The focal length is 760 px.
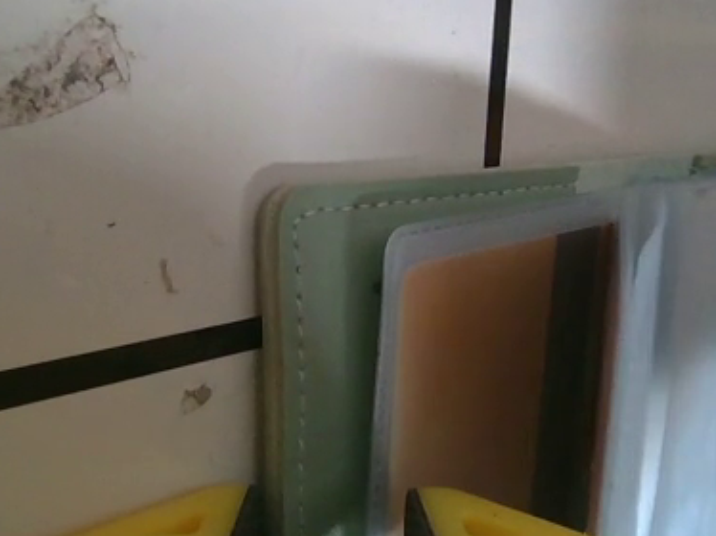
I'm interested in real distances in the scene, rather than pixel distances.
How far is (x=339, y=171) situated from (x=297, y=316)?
0.019m

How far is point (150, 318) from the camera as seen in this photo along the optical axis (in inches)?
3.14

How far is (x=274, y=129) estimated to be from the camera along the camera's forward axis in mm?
86

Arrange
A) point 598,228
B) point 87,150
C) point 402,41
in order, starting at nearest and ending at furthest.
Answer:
point 87,150 → point 402,41 → point 598,228

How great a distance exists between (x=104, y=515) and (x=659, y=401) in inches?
4.42

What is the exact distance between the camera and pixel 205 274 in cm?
8.4

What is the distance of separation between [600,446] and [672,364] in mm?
27

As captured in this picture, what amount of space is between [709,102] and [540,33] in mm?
62

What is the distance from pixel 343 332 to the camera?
9.3 cm

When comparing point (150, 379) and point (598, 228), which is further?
point (598, 228)

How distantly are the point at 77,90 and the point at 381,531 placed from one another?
6.8 cm

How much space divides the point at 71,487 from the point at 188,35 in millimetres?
48

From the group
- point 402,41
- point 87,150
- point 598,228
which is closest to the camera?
point 87,150

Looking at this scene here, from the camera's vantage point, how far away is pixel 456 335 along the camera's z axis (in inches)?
4.17

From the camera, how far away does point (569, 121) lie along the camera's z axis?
12.5 centimetres

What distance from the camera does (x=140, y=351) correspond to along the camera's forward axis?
8.0 centimetres

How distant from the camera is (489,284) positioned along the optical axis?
0.109 meters

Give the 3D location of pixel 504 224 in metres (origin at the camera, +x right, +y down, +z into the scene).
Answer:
(0.021, -0.006, 0.110)

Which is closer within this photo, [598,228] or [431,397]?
[431,397]

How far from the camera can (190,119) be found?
0.078 m

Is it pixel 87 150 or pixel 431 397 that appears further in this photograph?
pixel 431 397

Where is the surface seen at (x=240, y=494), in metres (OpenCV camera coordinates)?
(-0.013, 0.026, 0.086)

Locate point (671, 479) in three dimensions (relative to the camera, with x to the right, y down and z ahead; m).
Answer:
(0.067, 0.045, 0.166)
